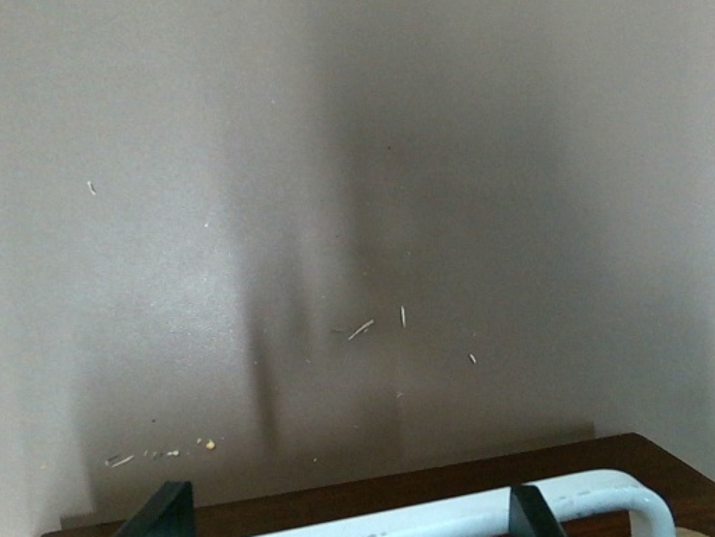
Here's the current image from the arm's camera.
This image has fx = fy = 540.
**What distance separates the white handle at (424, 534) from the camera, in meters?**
0.15 m or so.

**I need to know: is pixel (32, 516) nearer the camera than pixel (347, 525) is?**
no

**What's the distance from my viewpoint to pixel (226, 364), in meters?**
About 0.29 m.

